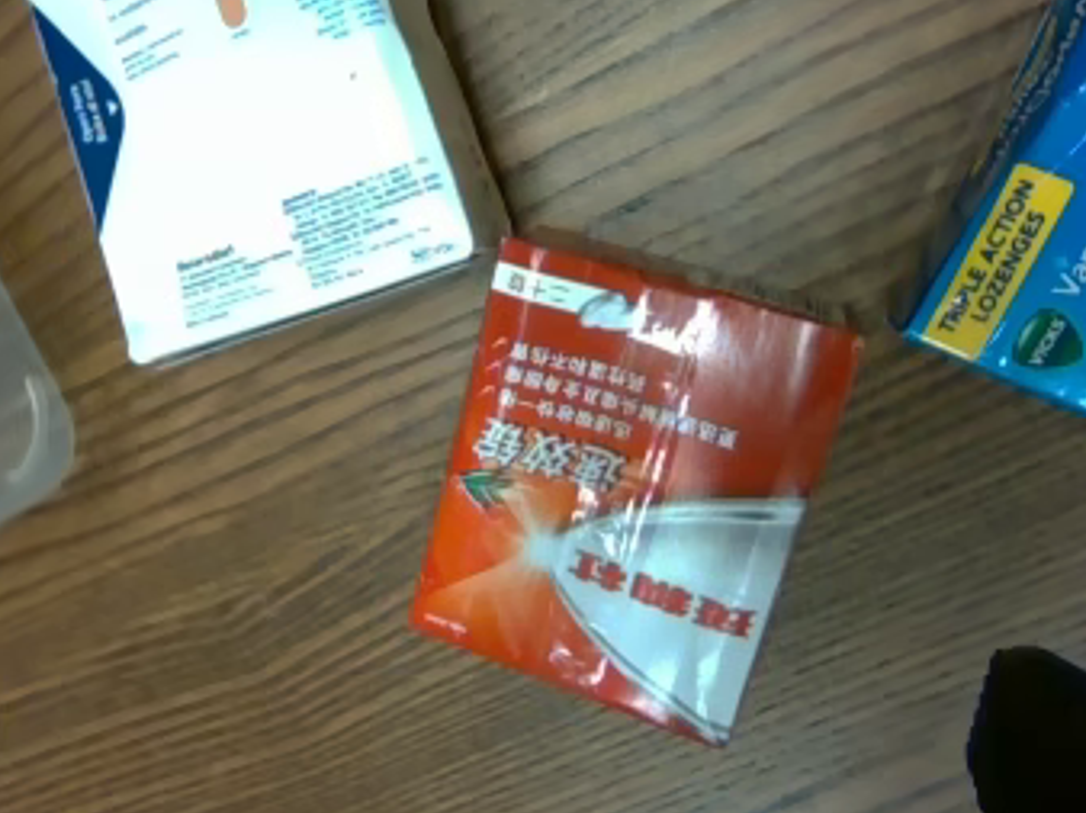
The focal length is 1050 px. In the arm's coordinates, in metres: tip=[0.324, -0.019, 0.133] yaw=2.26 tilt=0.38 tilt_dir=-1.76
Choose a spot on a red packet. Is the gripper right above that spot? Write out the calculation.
Red packet: at (653, 396)
Spot straight below the gripper: (609, 425)
Gap right in the picture: about 0.008 m
Gap up in the picture: about 0.006 m
Picture right, in the arm's axes = (cos(yaw), sin(yaw)) = (cos(2.26), sin(2.26)) = (-0.636, 0.772)
Picture up, in the arm's axes = (-sin(yaw), cos(yaw)) = (-0.772, -0.636)
Move = gap right * picture right + gap up * picture up = 0.008 * (-0.636, 0.772) + 0.006 * (-0.772, -0.636) = (-0.010, 0.002) m
Goal = tip + move = (0.324, -0.019) + (-0.010, 0.002) = (0.314, -0.017) m
Distance to move = sqrt((-0.010)^2 + 0.002^2) = 0.010 m
Lined up (within 0.02 m)? 0.010 < 0.02, so yes
